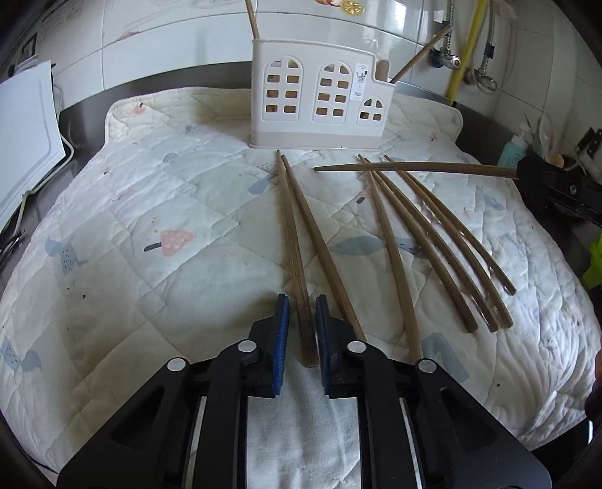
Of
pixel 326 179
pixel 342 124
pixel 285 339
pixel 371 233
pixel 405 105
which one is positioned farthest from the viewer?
pixel 405 105

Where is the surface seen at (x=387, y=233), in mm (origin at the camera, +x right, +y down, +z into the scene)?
(66, -8, 175)

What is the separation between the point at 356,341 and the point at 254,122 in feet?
0.880

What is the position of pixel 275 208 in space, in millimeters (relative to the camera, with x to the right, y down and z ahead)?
(-22, -28, 186)

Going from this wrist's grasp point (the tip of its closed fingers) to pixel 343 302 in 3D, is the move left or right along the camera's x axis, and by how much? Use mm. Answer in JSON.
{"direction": "right", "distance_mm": 23}

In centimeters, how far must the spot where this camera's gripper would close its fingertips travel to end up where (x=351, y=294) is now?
3.0

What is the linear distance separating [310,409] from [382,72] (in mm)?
390

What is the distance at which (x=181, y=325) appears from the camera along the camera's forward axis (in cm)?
10.8

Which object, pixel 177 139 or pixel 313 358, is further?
pixel 177 139

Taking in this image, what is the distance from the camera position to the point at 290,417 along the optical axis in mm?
83

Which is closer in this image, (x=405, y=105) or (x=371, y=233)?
(x=371, y=233)

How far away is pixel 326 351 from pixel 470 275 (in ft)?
0.491

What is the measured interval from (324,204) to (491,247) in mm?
181

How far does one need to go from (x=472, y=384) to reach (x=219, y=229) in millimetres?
200

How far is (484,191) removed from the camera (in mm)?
276

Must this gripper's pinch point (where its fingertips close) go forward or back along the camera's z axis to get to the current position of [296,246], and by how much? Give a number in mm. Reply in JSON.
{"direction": "forward", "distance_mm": 25}

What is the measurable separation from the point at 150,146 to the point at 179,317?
295 millimetres

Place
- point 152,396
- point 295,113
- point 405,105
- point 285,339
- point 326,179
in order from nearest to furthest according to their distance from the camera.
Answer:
1. point 152,396
2. point 285,339
3. point 326,179
4. point 295,113
5. point 405,105

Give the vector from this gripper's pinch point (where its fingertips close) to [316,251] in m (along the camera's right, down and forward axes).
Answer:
(0.009, -0.029, 0.026)

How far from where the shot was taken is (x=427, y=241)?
17.0 centimetres

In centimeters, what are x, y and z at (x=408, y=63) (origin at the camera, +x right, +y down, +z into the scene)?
(14.1, -24.0, 21.6)

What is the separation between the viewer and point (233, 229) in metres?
0.164

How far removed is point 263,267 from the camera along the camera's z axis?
0.142 meters

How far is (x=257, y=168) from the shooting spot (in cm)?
23.2

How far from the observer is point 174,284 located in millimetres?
124

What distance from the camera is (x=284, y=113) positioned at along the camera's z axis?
249 millimetres

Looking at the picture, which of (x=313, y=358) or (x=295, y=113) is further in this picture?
(x=295, y=113)
